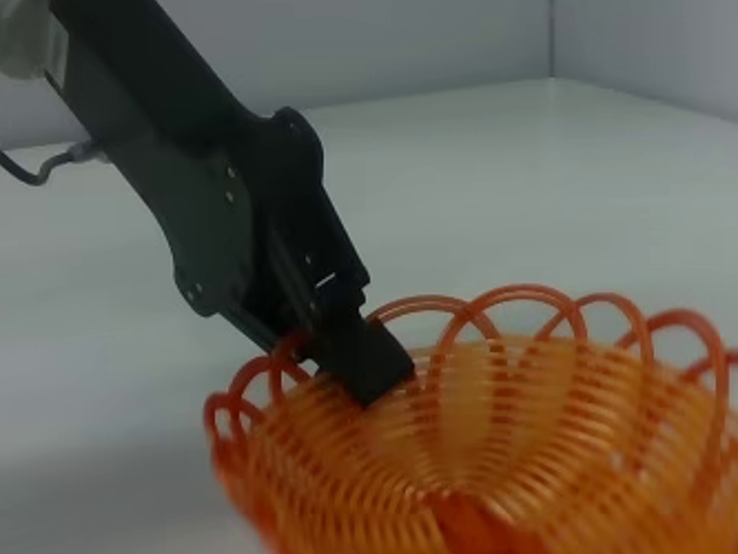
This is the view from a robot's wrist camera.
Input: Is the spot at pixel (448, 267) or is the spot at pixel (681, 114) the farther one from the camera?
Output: the spot at pixel (681, 114)
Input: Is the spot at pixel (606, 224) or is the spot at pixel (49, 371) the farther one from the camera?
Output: the spot at pixel (606, 224)
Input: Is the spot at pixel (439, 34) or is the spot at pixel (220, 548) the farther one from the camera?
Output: the spot at pixel (439, 34)
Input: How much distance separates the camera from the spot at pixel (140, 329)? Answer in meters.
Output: 0.542 m
